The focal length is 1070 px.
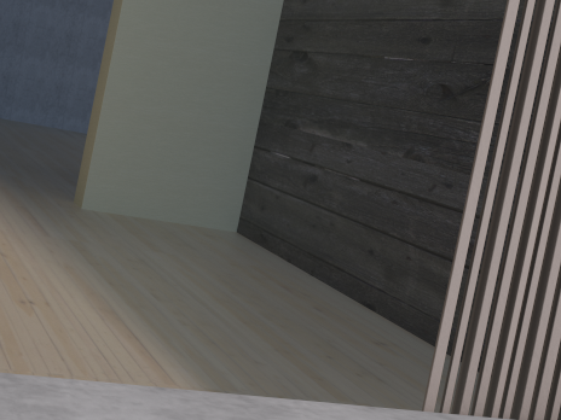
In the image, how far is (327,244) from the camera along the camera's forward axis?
440cm

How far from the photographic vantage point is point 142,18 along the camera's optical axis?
16.4 feet

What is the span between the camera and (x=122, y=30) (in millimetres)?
4980

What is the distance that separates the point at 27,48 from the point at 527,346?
346 inches

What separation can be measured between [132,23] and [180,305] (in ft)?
6.72

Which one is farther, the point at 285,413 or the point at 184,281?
the point at 184,281

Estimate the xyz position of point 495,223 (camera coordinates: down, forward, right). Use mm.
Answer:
(22, 1742, 346)

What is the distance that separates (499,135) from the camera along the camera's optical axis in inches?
66.5

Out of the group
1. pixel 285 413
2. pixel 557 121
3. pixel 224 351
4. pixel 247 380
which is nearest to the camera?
pixel 285 413

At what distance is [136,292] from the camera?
3.42m

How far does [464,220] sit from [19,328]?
4.61 ft

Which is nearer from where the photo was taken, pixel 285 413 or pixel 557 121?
pixel 285 413

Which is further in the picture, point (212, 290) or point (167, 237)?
point (167, 237)

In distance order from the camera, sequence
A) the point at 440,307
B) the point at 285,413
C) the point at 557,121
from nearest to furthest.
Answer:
the point at 285,413
the point at 557,121
the point at 440,307

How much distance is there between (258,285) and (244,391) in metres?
1.45

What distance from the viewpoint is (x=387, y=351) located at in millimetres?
3323

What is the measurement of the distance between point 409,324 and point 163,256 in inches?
41.0

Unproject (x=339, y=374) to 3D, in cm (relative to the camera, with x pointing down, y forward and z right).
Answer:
(44, 291, 16)

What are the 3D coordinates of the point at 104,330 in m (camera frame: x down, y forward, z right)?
(0.32, 2.86, -0.47)

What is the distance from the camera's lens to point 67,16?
395 inches

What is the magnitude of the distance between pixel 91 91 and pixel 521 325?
886cm

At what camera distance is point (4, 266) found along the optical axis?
11.2ft

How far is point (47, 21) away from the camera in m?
9.97
